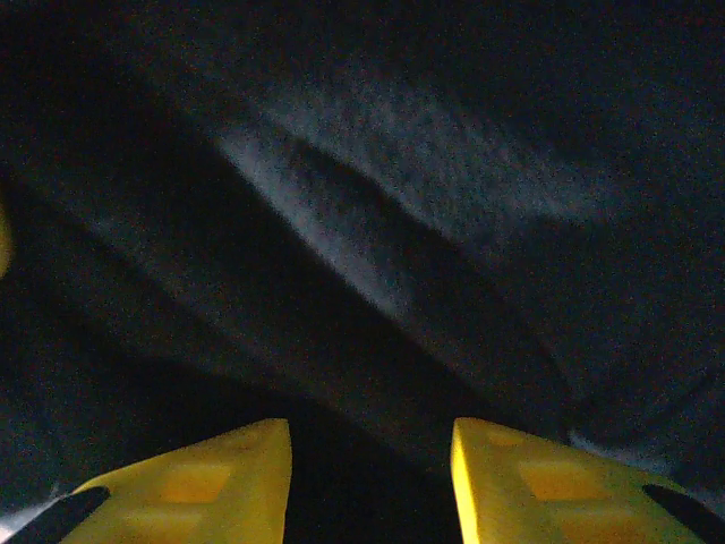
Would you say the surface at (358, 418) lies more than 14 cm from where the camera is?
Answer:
no
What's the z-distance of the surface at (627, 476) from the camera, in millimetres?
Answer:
The surface at (627, 476) sits about 65 mm away.
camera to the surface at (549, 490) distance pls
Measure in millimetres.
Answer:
72 mm or so.
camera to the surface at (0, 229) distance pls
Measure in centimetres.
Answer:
It's about 5.1 cm away.
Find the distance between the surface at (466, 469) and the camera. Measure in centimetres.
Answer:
Roughly 7.9 cm from the viewpoint.
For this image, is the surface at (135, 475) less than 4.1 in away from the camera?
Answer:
yes
